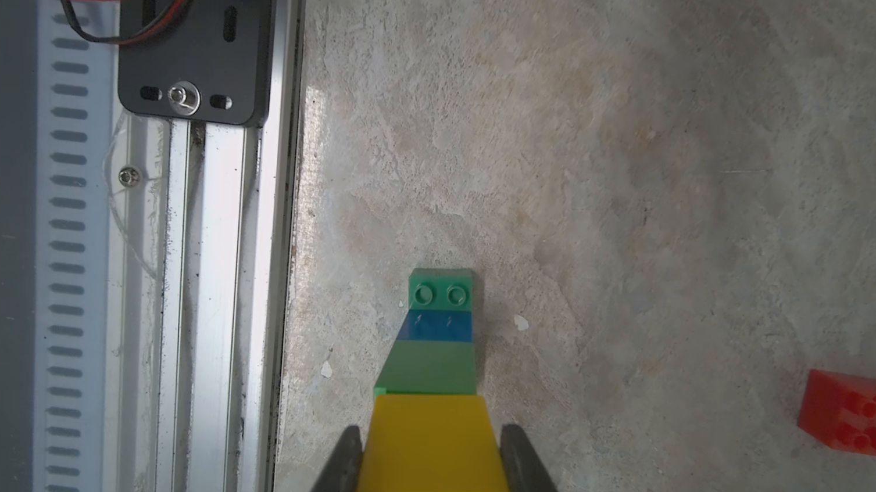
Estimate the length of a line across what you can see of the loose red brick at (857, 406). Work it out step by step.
Actual span ≈ 3.7 cm
Edges: (850, 452), (862, 377)
Apparent span = √((862 − 850)² + (452 − 377)²) = 76 px
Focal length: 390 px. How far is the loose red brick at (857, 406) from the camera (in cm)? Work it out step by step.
Depth = focal length × actual span ÷ apparent span = 390 × 3.7 ÷ 76 = 19.0 cm
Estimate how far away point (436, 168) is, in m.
0.208
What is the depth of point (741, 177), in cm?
20.5
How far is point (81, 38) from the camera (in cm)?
19.9
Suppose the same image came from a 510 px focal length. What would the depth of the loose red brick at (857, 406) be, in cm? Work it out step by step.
Depth = focal length × actual span ÷ apparent span = 510 × 3.7 ÷ 76 = 24.8 cm
